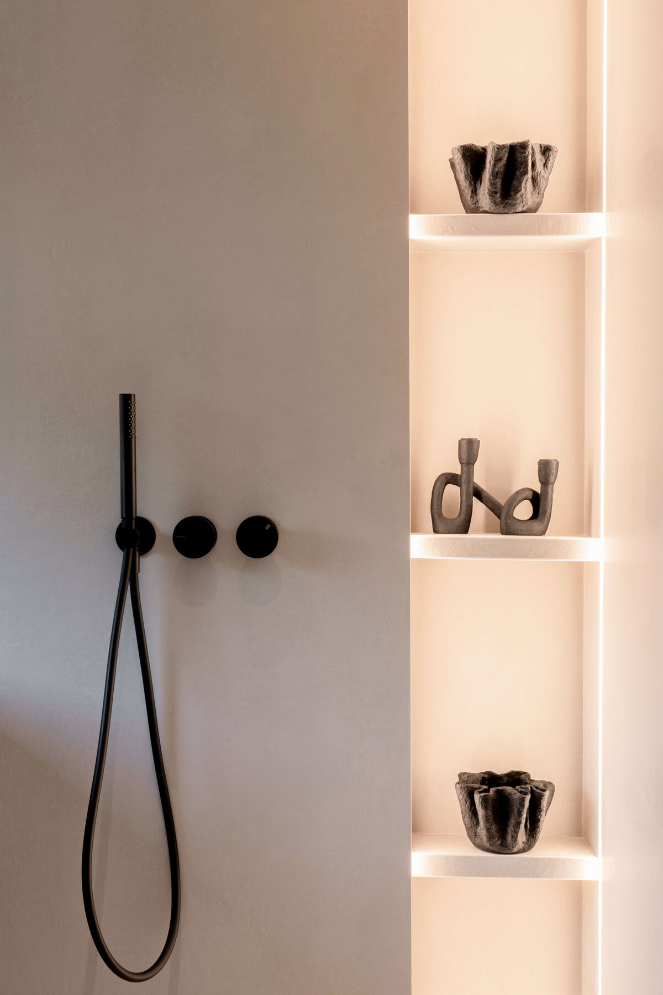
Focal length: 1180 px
The estimated distance from the built-in shelf at column 503, row 232 to the double candle holder sculpture at column 491, row 502 is 0.42 m.
The image puts the rough textured bowl at column 502, row 176 at a depth of 1.79 m.
Relative to the camera, the surface at column 275, row 374 sits at a depth of 1.77 m.
A straight line from the surface at column 275, row 374 to the rough textured bowl at column 502, row 176 would be 0.46 m long.
From the surface at column 578, row 527 to the surface at column 228, row 354 it is 0.65 m.
Relative to the camera, the built-in shelf at column 503, row 232 sits at a depth of 1.81 m.
